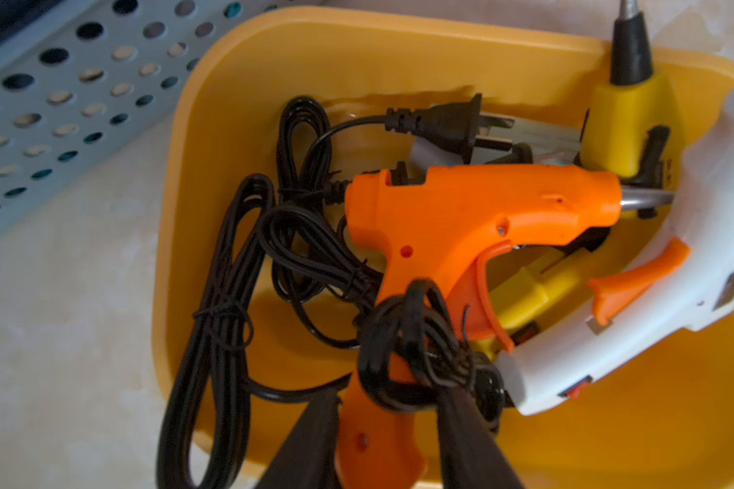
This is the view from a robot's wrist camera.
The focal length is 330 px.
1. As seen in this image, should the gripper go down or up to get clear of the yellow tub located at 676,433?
up
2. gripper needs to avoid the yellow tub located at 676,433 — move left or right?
left
